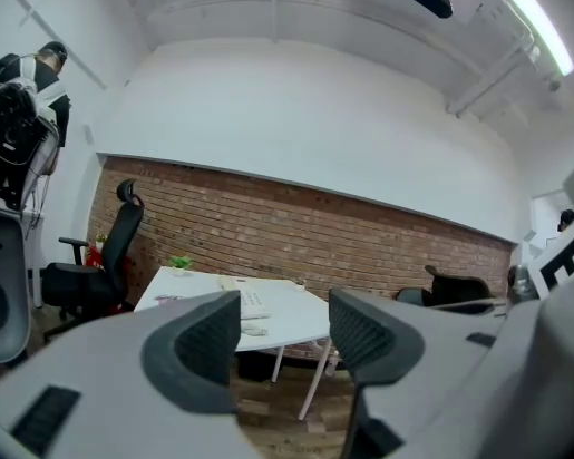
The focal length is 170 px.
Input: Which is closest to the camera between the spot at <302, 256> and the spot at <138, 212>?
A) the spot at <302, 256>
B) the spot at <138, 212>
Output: B) the spot at <138, 212>
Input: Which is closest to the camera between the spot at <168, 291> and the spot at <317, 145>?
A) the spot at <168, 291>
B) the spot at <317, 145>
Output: A) the spot at <168, 291>
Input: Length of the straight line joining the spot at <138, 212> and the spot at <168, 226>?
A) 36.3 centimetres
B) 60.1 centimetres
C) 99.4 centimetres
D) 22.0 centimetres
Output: A) 36.3 centimetres
